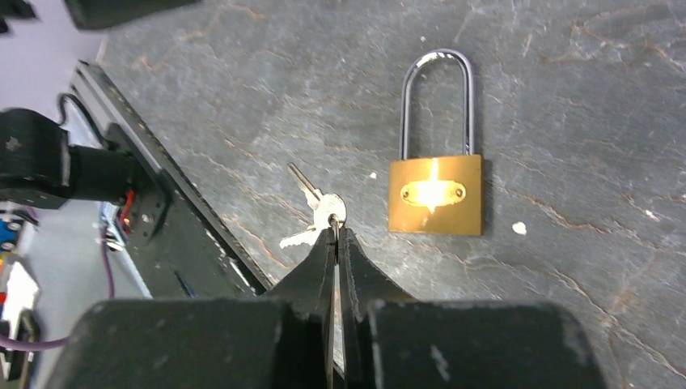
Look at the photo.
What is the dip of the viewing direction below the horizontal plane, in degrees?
Roughly 55 degrees.
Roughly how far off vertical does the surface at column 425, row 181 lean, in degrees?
Roughly 88 degrees.
